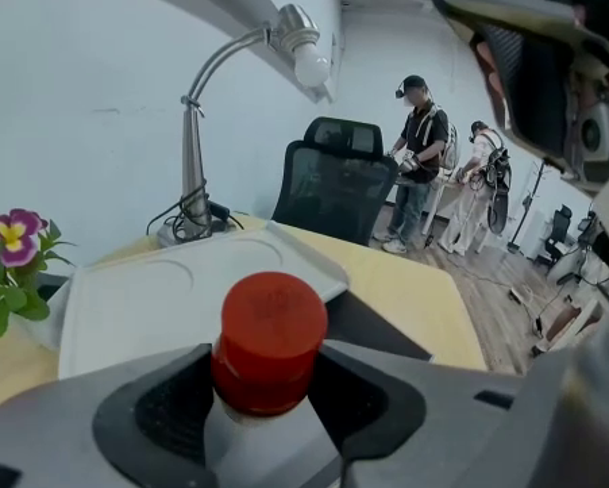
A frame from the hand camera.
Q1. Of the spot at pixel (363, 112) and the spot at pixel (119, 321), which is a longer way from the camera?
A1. The spot at pixel (363, 112)

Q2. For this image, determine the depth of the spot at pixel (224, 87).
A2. 70.2 centimeters

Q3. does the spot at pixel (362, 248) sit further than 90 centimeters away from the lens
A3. No

